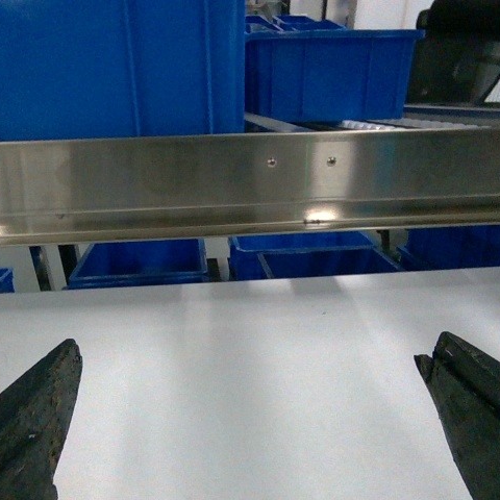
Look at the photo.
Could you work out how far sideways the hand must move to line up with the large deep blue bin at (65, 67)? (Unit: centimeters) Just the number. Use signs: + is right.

-14.3

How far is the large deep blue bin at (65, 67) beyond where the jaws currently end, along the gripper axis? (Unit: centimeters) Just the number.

32.6

